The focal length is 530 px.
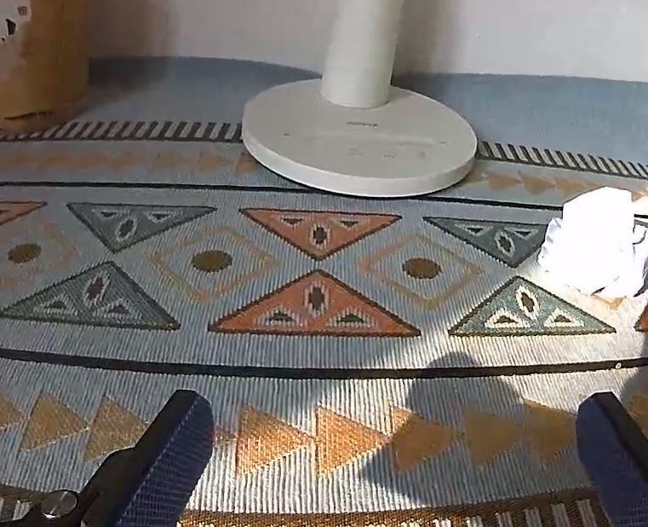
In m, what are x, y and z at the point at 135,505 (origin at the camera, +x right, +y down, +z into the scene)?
(-0.033, 0.041, 0.079)

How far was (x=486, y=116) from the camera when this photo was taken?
39.7 centimetres

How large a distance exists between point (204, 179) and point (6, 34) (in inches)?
7.15

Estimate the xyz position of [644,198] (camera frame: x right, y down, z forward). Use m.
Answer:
(0.235, -0.048, 0.333)

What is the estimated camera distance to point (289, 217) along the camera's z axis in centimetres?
27.4

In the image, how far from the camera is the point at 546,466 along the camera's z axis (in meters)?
0.166

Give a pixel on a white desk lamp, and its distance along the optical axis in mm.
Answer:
(362, 138), 316 mm

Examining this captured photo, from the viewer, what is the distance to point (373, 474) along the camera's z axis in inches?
6.40

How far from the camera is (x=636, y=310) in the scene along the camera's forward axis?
0.235 m

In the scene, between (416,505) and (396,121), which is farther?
(396,121)

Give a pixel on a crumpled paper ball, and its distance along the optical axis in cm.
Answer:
(600,240), 21.5 cm

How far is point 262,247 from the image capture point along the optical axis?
25.2 cm

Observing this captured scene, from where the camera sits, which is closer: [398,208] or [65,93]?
[398,208]

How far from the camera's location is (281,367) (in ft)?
0.644

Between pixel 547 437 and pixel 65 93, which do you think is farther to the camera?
pixel 65 93

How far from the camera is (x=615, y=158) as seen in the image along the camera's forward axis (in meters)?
0.381

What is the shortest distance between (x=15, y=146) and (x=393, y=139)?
26.1 centimetres

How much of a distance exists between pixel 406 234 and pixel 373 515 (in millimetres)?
155

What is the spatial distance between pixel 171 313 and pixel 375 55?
22.4cm
